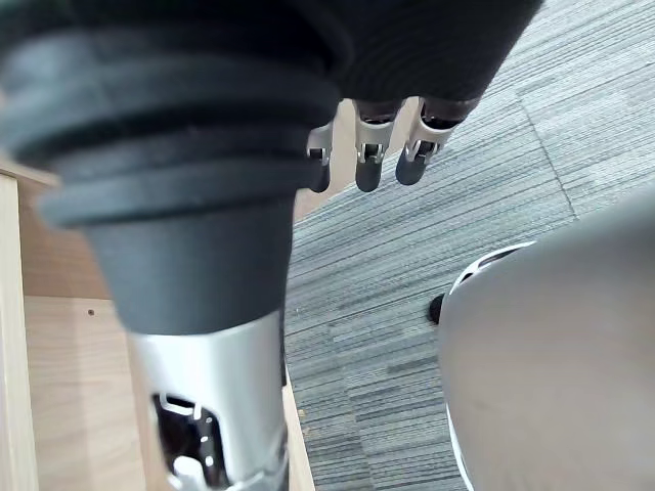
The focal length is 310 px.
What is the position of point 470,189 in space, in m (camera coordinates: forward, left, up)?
(0.586, -0.287, 0.130)

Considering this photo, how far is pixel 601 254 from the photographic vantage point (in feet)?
0.489

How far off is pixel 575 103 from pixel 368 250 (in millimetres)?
450

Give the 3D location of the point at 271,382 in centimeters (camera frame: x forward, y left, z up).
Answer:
(6.4, 1.0, -2.6)

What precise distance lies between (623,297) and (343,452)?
588 millimetres

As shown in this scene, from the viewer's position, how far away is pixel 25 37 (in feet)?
0.124

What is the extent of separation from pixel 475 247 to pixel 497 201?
0.094 m

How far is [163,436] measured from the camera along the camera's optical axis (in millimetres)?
61

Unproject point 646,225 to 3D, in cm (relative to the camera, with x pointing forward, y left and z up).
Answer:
(14.1, -15.3, 1.5)

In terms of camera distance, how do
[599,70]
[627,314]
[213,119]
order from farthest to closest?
[599,70]
[627,314]
[213,119]

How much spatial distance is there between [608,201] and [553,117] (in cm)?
17.7

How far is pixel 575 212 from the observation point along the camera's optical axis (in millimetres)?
518

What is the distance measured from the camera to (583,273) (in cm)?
15.0

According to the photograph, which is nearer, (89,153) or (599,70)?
(89,153)

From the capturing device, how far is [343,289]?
0.648 metres

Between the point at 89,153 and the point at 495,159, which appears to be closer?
the point at 89,153

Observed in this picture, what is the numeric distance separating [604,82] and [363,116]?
0.678 metres

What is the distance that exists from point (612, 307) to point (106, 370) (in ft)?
2.346

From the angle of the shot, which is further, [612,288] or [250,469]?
[612,288]

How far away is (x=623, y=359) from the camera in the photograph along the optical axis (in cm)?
12.8

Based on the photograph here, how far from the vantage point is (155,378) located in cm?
6.4

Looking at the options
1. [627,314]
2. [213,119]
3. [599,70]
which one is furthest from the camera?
[599,70]

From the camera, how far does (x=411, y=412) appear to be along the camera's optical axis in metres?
0.562
